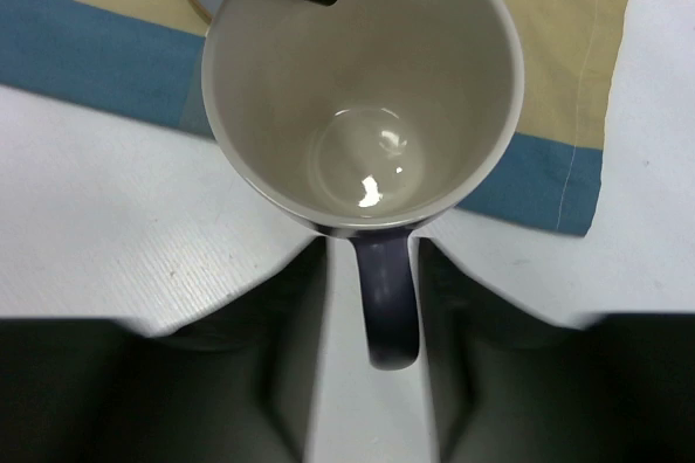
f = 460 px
Of the mug and the placemat at <95, 36>, which would the gripper's fingertips have to travel farther to reach?
the placemat
The purple handle is staying where it is; to get the placemat at <95, 36> there, must it go farther from the camera or closer to it?
closer
Left or right: which way does the purple handle travel to reach the placemat at <95, 36> in this shot?
left
If the robot picked up the purple handle, which way would it have to carry it in the image to reach the mug, down or up?
up
